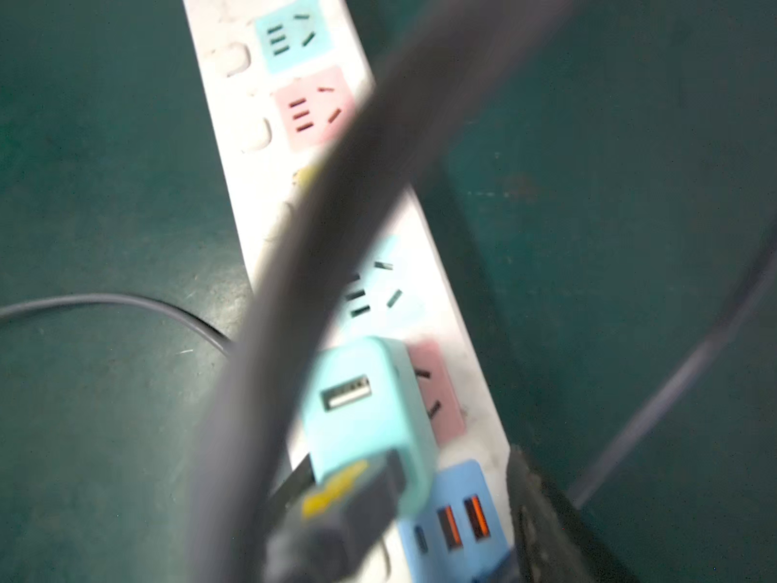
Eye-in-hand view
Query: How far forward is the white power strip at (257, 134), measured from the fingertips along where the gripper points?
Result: 9.7 centimetres or so.
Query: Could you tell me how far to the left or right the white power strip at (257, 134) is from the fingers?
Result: 7.2 centimetres to the left or so.
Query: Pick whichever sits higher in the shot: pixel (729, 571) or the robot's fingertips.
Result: The robot's fingertips are higher in the shot.
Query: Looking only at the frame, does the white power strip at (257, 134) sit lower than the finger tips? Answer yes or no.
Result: No.
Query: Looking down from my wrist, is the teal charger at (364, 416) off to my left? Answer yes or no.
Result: Yes
